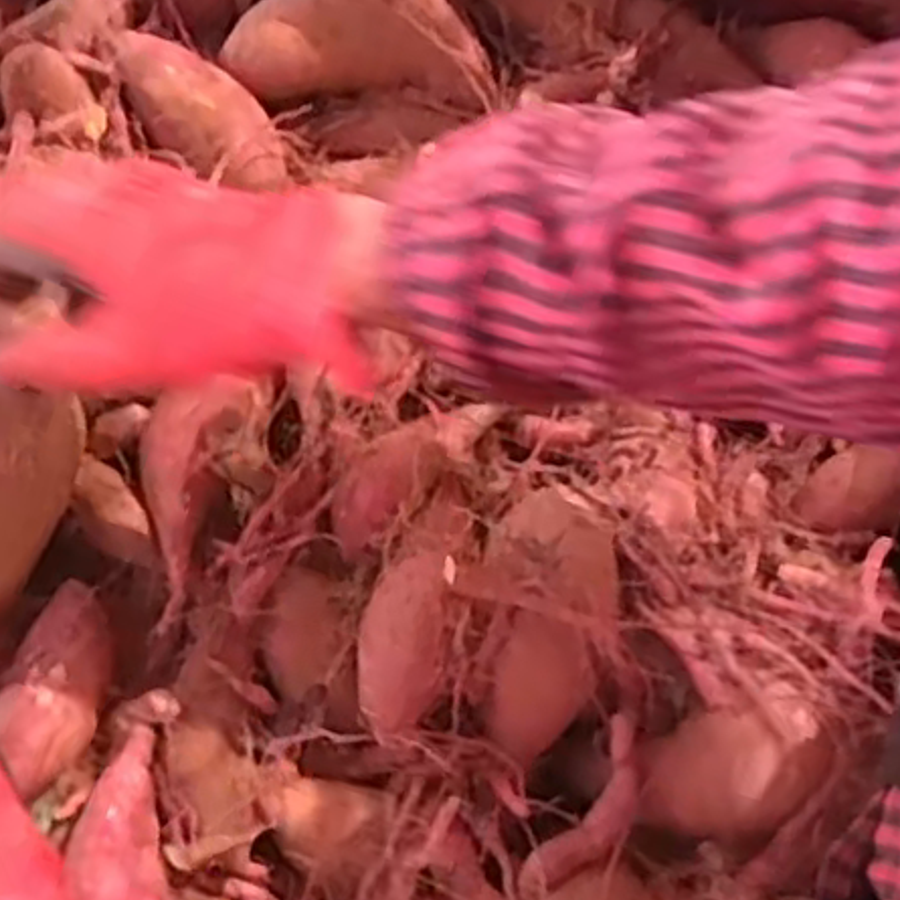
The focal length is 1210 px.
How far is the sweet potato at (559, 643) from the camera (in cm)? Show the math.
Endpoints: (544, 487), (544, 752)
True size ~ 11.3 cm
Size in the image = 752 - 487 = 265 px
Depth = focal length * true size / size in the image = 1210 * 11.3 / 265 = 51.6 cm
